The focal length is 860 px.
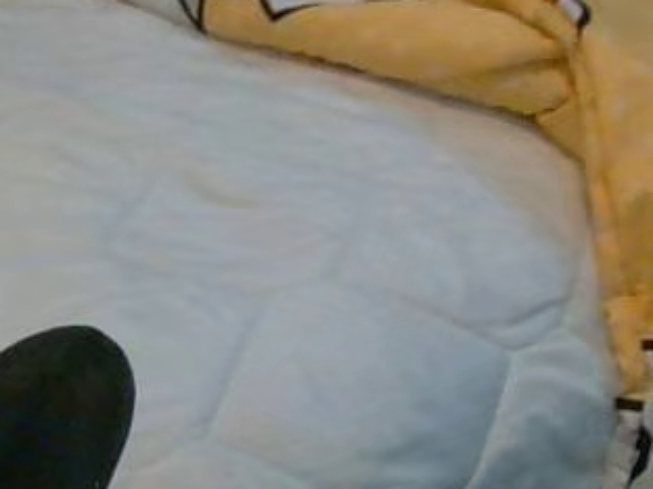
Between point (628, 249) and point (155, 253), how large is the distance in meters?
0.240

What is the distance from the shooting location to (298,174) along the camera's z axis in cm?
49.1

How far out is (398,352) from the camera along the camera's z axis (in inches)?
15.93

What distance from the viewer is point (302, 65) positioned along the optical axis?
0.579m

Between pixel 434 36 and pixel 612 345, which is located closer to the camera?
pixel 612 345

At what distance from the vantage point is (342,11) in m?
0.569

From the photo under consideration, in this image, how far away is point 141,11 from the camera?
2.148 ft

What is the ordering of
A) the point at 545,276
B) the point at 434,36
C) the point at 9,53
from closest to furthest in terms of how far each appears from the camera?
the point at 545,276
the point at 434,36
the point at 9,53

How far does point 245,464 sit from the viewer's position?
1.179 feet

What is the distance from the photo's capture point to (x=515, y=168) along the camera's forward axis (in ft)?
1.611

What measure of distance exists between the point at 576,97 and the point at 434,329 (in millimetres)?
157

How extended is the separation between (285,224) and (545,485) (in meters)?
0.189

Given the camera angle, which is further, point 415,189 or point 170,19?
point 170,19

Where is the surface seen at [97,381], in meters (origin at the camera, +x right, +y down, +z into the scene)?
(-0.025, 0.015, 0.092)

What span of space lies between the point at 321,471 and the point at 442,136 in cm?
22.9

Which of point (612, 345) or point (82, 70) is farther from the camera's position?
point (82, 70)

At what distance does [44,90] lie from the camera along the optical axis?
0.571 m

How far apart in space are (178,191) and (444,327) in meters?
0.171

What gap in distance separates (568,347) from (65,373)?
37.4cm

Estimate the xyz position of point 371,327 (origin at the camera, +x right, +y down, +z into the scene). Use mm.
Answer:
(22, 41, 411)

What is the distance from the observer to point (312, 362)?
1.295 ft

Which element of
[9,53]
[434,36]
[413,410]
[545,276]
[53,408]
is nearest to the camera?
[53,408]

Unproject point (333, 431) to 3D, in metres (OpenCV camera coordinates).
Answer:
(0.003, 0.084, 0.375)
